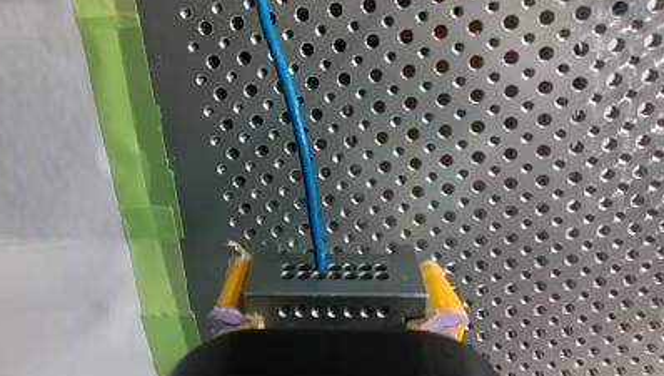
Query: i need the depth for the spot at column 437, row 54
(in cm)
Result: 30.5
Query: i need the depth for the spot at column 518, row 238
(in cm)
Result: 34.4
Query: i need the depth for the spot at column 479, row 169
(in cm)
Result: 32.8
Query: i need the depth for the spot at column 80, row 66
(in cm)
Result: 32.6
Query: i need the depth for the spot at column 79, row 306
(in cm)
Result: 39.8
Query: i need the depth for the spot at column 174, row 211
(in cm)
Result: 35.7
